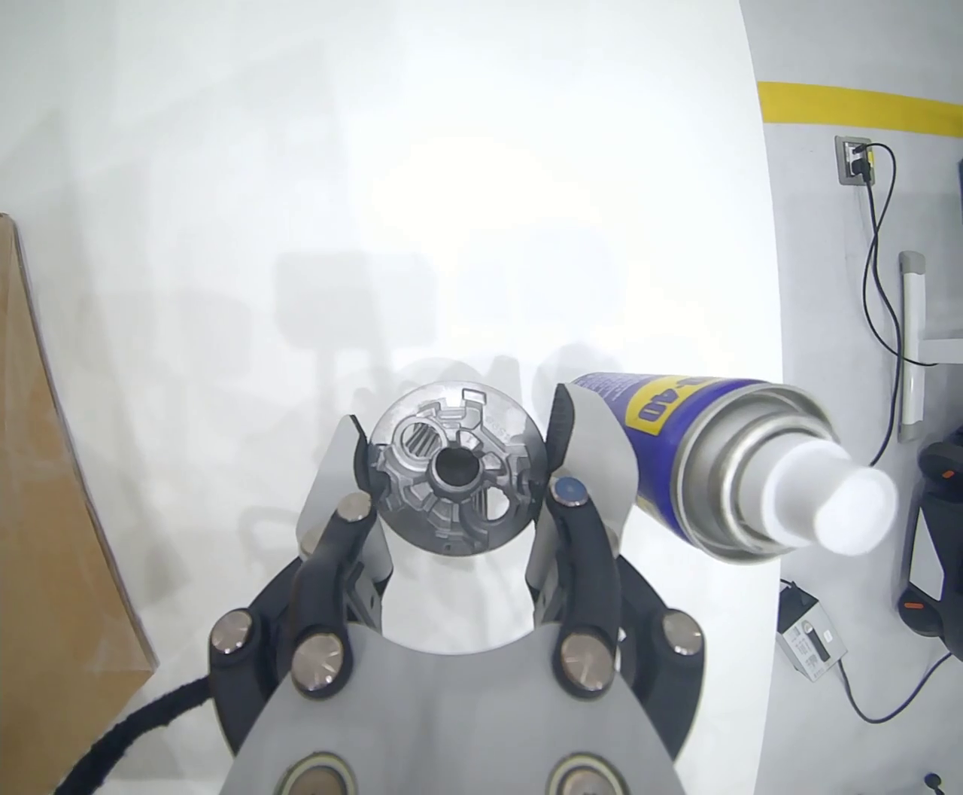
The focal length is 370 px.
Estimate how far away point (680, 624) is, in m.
0.07
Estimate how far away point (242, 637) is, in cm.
6.6
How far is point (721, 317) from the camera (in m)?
0.17
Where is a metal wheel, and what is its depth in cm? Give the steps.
Location: (451, 482)
Endpoints: (457, 382), (457, 555)
Size in the image = 555 − 382 = 173 px
Actual size ≈ 5.1 cm
Distance = focal length × actual size / size in the image = 370 × 5.1 / 173 = 10.9 cm
